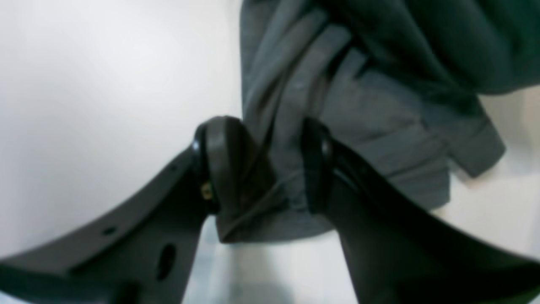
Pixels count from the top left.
What's the depth to the t-shirt near (379, 127) in centimeters?
Answer:
Approximately 12.5 centimeters.
Tell me the distance from the viewpoint to pixel (31, 224). Give it in centimeters.
Answer:
That's 11.8 centimeters.
How far away does pixel (195, 69) sit from the point where this was shot in centimeters?
Answer:
Close to 13.2 centimeters.
Depth estimate for pixel (24, 244), please. Give it in centimeters.
Answer:
11.8 centimeters.
What's the depth to pixel (29, 236) in centimeters?
Answer:
Looks like 11.8 centimeters.
